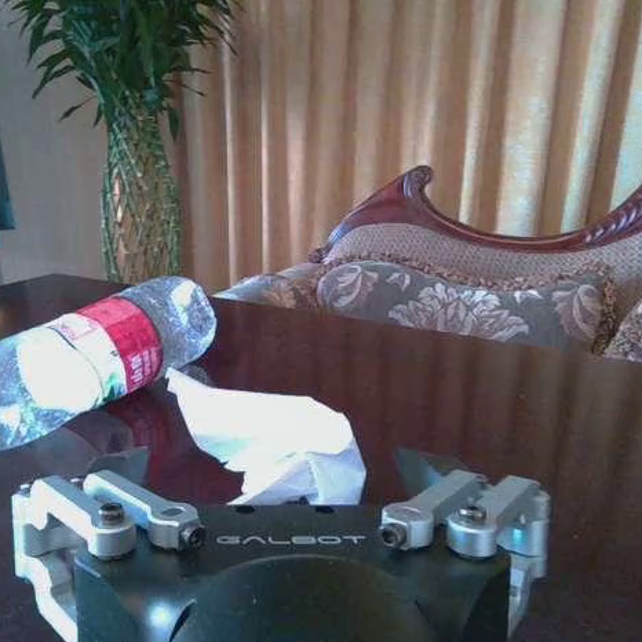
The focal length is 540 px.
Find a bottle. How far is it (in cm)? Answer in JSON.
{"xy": [61, 368], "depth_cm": 28.3}
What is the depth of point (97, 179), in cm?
278.6
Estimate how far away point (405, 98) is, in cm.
200.9
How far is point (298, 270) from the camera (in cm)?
168.4
